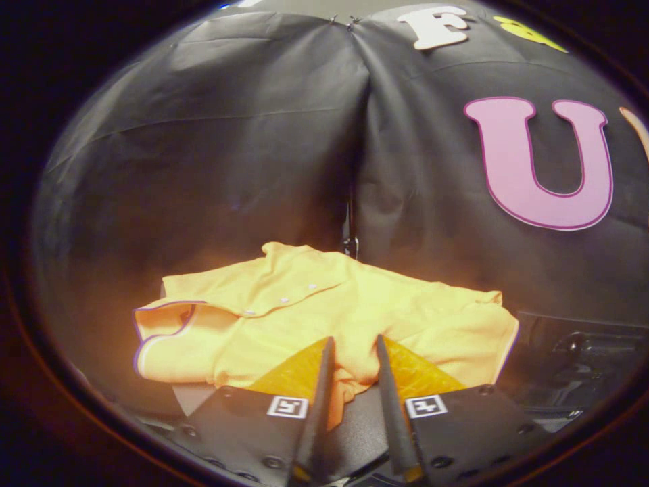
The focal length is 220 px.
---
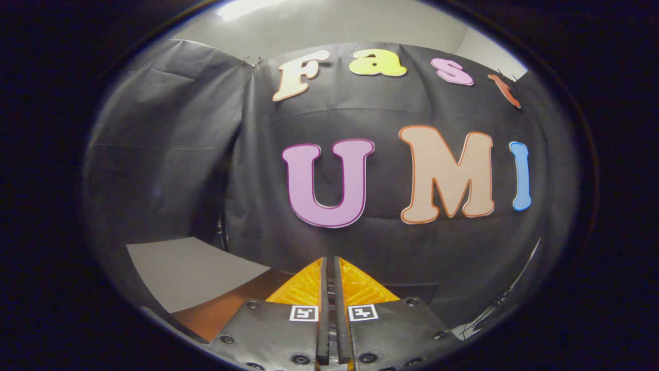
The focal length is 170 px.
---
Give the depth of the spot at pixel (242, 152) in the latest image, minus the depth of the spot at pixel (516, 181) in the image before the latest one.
0.330 m
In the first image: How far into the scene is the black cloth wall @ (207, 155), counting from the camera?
Approx. 0.443 m
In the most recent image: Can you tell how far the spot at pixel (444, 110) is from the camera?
Approx. 0.402 m
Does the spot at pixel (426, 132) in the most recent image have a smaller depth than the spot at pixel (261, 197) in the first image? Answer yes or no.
Yes
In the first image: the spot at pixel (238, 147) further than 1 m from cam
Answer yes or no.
No
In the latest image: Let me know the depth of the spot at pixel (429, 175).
Approx. 0.410 m
